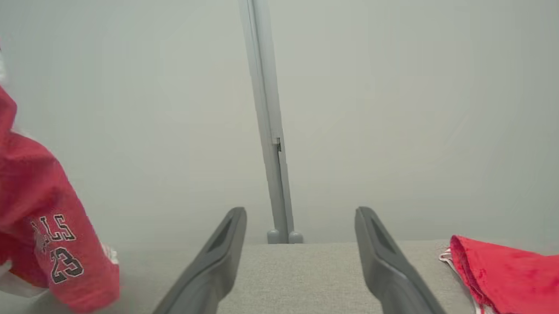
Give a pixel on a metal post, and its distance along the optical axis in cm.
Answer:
[267, 135], 71.8 cm

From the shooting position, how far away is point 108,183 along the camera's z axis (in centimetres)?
83.9

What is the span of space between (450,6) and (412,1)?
7.7 centimetres

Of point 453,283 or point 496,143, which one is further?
point 496,143

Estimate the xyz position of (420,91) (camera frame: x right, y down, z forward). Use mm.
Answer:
(316, -146, 605)

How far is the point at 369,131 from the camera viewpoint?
0.65m

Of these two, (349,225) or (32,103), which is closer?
(349,225)

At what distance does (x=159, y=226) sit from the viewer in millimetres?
844

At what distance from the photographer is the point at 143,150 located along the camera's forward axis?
0.79m

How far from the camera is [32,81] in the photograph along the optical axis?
80.3 centimetres

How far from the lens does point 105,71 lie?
0.76m

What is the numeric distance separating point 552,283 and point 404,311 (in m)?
0.32

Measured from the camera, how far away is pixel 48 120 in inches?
32.39

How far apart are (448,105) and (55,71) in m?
1.01

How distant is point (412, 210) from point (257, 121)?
46.3 centimetres

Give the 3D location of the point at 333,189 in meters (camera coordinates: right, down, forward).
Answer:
(0.141, 0.086, 0.696)

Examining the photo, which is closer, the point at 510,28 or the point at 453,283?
the point at 453,283

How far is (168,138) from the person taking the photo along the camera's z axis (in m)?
0.77
